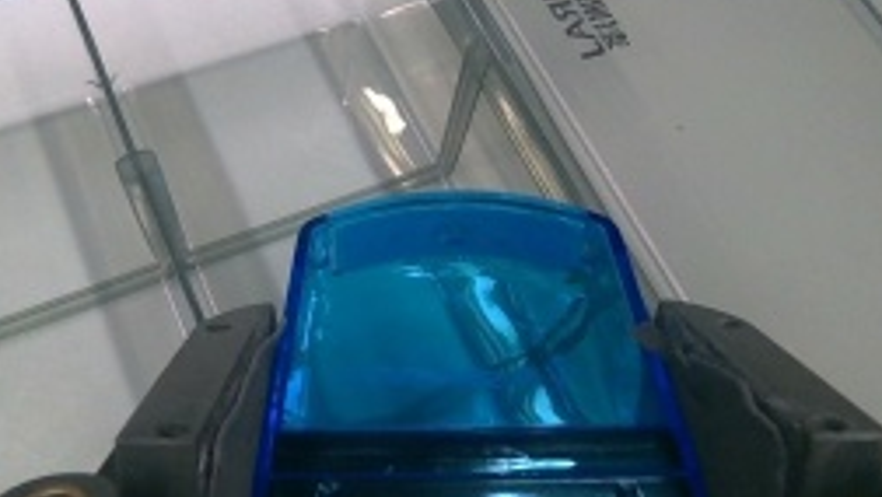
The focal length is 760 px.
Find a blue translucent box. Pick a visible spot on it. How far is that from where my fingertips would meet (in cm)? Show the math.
Where the fingertips would meet: pixel (461, 356), depth ≈ 11.2 cm
Blue translucent box: pixel (477, 484), depth ≈ 8.2 cm
Ahead = object depth − fingertip depth = 8.2 − 11.2 = -3.0 cm
Right of the fingertips ≈ -0.1 cm
Down from the fingertips ≈ 1.2 cm
Distance = √(ahead² + right² + down²) = √((-3.0)² + (-0.1)² + 1.2²) = 3.2 cm
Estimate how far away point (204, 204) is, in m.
0.16
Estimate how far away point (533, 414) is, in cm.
8.7
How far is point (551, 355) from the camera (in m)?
0.09
